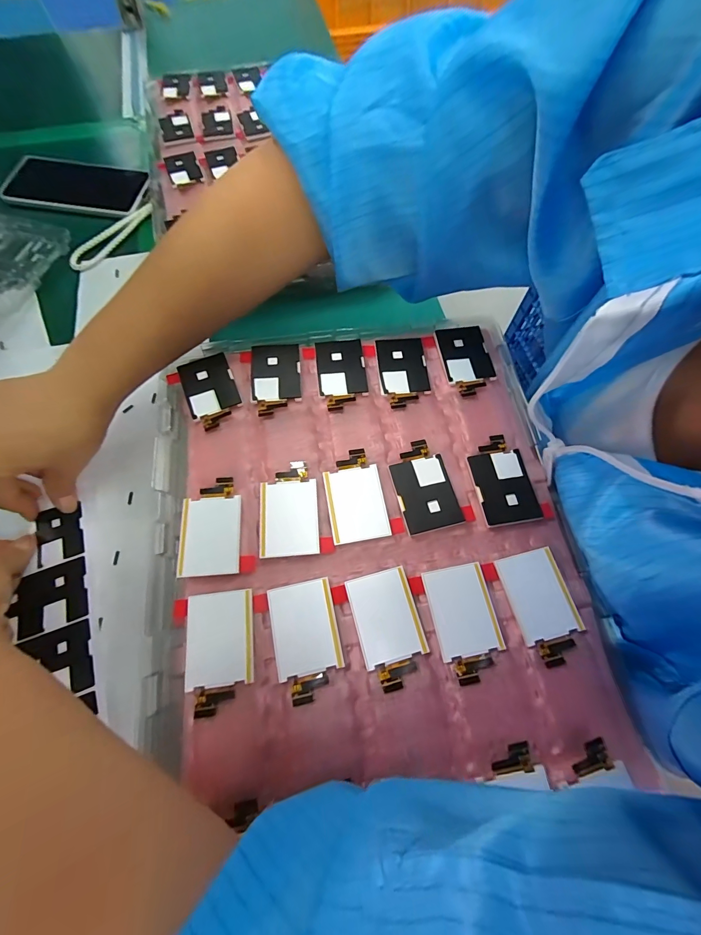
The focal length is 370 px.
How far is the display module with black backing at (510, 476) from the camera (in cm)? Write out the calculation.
Edge pixels: (491, 436), (520, 523)
True size: about 5.8 cm
Size in pixels = sqrt((520 - 491)^2 + (523 - 436)^2) = 92 px
Depth = focal length * true size / size in pixels = 370 * 5.8 / 92 = 23.3 cm
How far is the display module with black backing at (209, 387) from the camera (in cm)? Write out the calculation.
Edge pixels: (194, 360), (217, 426)
True size: about 4.9 cm
Size in pixels = sqrt((217 - 194)^2 + (426 - 360)^2) = 70 px
Depth = focal length * true size / size in pixels = 370 * 4.9 / 70 = 25.9 cm
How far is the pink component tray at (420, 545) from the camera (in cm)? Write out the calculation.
Edge pixels: (437, 329), (437, 775)
True size: about 27.8 cm
Size in pixels = 775 - 329 = 446 px
Depth = focal length * true size / size in pixels = 370 * 27.8 / 446 = 23.1 cm
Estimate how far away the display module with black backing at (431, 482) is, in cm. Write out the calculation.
Edge pixels: (411, 443), (440, 529)
True size: about 5.7 cm
Size in pixels = sqrt((440 - 411)^2 + (529 - 443)^2) = 91 px
Depth = focal length * true size / size in pixels = 370 * 5.7 / 91 = 23.2 cm
